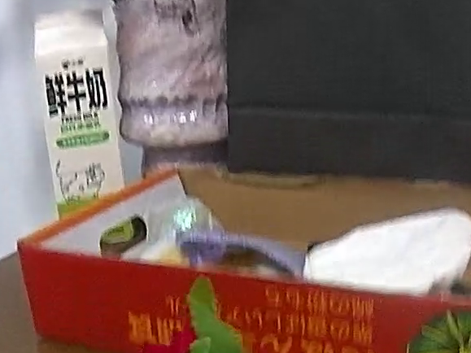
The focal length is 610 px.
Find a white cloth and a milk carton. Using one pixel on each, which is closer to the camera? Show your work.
White cloth: pixel (407, 254), depth ≈ 34.2 cm
Milk carton: pixel (73, 53), depth ≈ 54.1 cm
Depths: 34.2 < 54.1
Answer: white cloth
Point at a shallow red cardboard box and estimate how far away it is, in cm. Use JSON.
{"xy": [344, 342], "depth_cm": 31.5}
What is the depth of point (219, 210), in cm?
58.0
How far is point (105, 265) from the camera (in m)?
0.364
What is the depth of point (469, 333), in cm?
28.2
